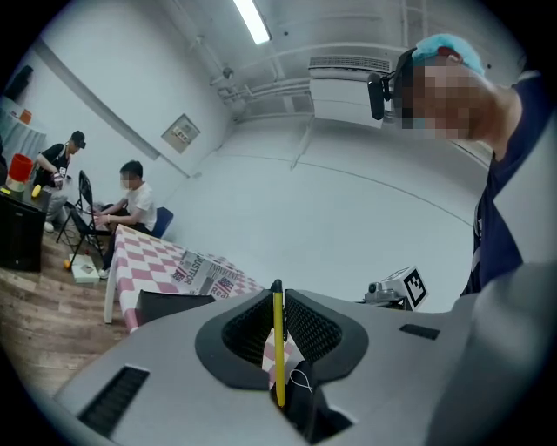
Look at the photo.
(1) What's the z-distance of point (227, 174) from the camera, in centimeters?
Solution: 188.1 centimeters
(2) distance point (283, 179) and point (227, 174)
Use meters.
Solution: 0.960 meters
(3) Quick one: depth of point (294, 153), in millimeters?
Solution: 1586 millimeters
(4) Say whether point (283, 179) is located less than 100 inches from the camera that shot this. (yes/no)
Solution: yes
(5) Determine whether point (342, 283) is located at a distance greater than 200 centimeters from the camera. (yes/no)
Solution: no
